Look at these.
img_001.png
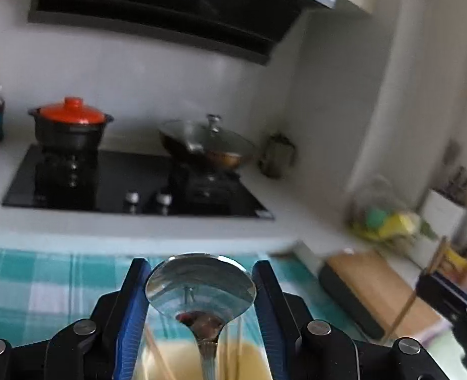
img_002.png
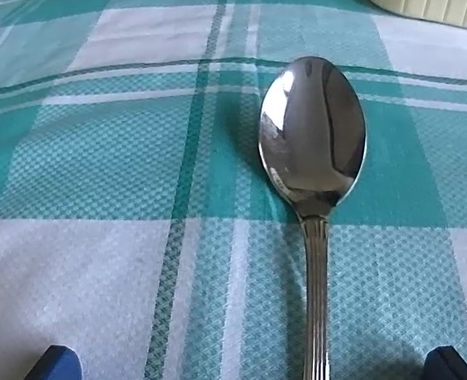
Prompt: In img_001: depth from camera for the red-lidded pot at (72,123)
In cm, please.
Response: 70.4 centimeters.

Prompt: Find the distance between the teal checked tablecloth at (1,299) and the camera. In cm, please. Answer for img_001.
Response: 42.4 centimeters.

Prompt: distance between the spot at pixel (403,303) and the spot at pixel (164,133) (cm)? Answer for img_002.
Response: 11.5 centimeters.

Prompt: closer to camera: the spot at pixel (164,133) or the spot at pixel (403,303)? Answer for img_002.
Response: The spot at pixel (403,303).

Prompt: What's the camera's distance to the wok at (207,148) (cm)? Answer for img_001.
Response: 84.8 centimeters.

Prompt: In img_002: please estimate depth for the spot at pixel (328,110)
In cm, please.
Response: 15.1 centimeters.

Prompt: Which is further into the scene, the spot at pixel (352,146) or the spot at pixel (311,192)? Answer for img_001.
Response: The spot at pixel (311,192).

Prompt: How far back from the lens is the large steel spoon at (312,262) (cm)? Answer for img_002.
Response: 12.5 centimeters.

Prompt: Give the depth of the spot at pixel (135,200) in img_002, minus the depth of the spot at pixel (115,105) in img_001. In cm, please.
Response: -90.4 centimeters.

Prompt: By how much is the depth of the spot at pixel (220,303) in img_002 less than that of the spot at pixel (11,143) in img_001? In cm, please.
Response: 75.6 centimeters.

